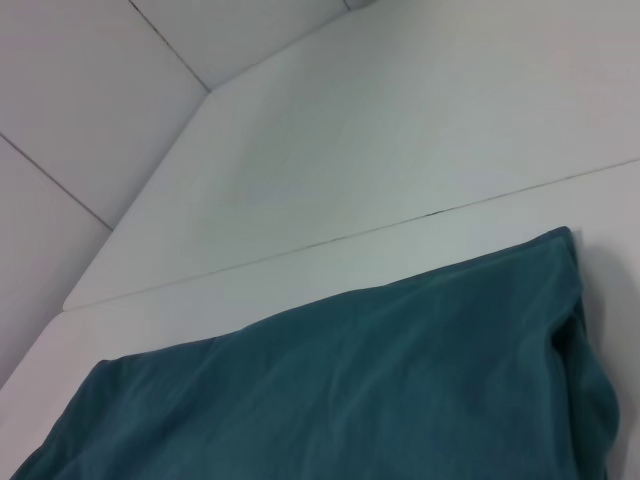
In terms of depth, which comes first from the camera: point [79, 182] or point [337, 96]?
Answer: Point [337, 96].
Range to point [145, 112], in cm?
Answer: 122.0 cm.
I'm checking: point [245, 147] further than 200 cm from the camera?
Answer: No.
